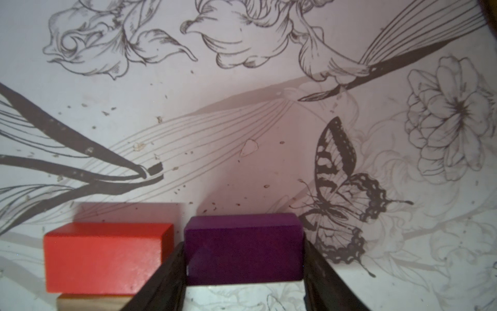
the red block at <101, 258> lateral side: Left
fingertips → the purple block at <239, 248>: 1.1 cm
